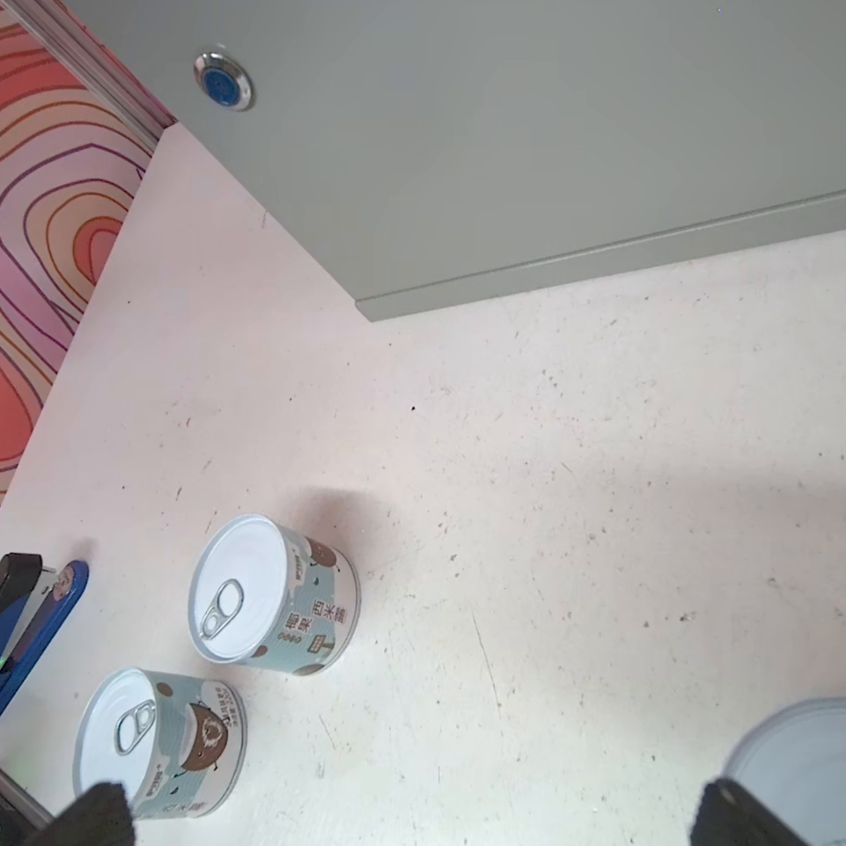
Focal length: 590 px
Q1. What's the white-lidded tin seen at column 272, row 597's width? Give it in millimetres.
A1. 94 millimetres

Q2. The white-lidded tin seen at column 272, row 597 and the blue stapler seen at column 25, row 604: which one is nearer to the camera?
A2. The white-lidded tin

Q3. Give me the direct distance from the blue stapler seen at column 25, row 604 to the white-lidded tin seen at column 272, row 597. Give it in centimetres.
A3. 31.6 centimetres

